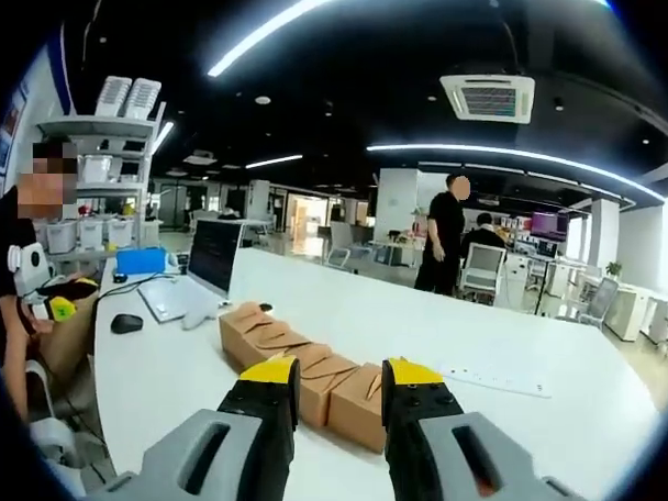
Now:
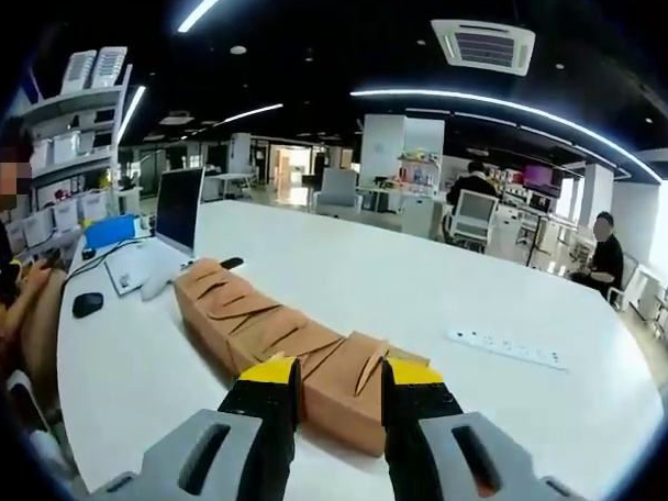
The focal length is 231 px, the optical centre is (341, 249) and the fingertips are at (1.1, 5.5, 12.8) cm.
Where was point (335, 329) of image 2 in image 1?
[353, 360]
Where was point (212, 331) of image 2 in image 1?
[258, 358]
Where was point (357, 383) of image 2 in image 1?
[368, 392]
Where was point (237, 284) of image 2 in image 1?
[278, 324]
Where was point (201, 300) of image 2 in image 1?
[248, 334]
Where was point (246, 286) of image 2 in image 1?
[285, 326]
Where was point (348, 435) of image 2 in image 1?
[361, 436]
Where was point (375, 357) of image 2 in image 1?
[381, 371]
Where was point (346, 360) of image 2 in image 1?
[361, 378]
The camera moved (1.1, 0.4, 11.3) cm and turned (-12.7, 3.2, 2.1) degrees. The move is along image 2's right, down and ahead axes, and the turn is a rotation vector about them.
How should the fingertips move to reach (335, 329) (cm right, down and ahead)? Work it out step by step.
In image 1: (353, 360)
Lens distortion: too large to triangulate
Depth ≈ 37.8 cm
Right of the camera ≈ -1.0 cm
Down from the camera ≈ 13.6 cm
From the fingertips = (right, down, depth) - fingertips = (-1.0, 13.6, 37.8) - (1.1, 5.5, 12.8) = (-2.1, 8.1, 25.0) cm
Would the fingertips close on that exact spot? no
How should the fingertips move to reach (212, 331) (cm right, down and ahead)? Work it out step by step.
In image 1: (258, 358)
Lens distortion: too large to triangulate
Depth ≈ 24.2 cm
Right of the camera ≈ -16.1 cm
Down from the camera ≈ 10.2 cm
From the fingertips = (right, down, depth) - fingertips = (-16.1, 10.2, 24.2) - (1.1, 5.5, 12.8) = (-17.2, 4.7, 11.4) cm
Would the fingertips close on that exact spot? no
